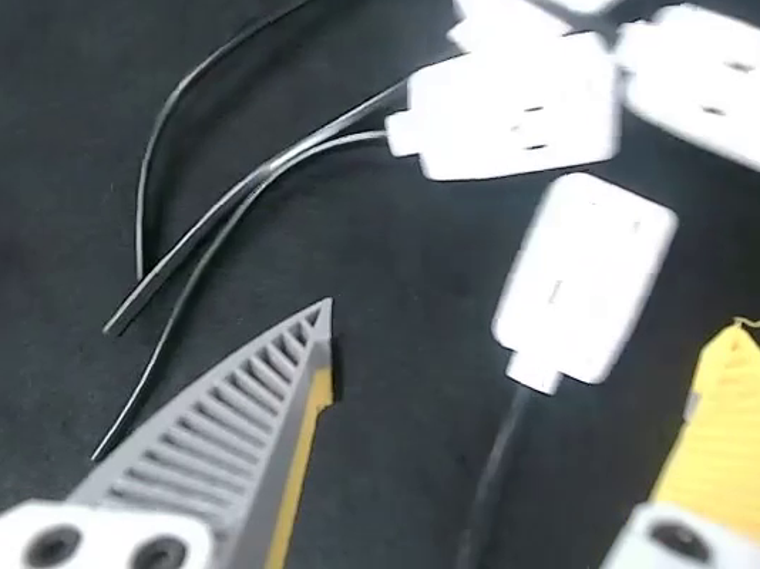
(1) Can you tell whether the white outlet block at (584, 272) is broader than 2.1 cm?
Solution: yes
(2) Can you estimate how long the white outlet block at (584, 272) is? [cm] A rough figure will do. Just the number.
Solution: 6
